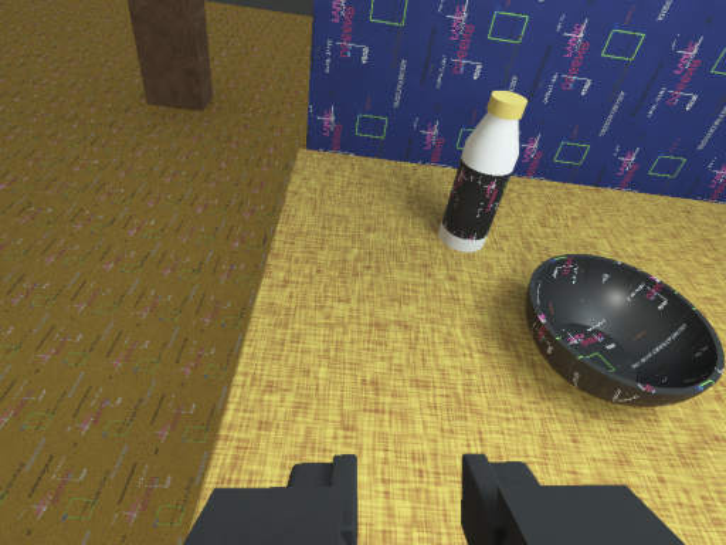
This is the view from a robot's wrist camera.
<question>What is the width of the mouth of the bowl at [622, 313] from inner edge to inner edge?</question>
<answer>13.0 cm</answer>
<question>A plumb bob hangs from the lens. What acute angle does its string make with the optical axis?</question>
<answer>49 deg</answer>
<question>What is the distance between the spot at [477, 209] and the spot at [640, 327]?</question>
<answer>17.0 cm</answer>
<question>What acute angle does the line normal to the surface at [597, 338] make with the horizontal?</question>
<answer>89 deg</answer>
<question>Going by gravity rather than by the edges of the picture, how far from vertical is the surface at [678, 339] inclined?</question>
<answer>26 deg</answer>
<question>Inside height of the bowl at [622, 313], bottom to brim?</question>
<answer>5.1 cm</answer>
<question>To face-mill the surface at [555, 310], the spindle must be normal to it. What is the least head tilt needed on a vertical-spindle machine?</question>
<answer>46 deg</answer>
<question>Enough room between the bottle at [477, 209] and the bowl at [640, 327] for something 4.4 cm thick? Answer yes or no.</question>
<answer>Yes</answer>
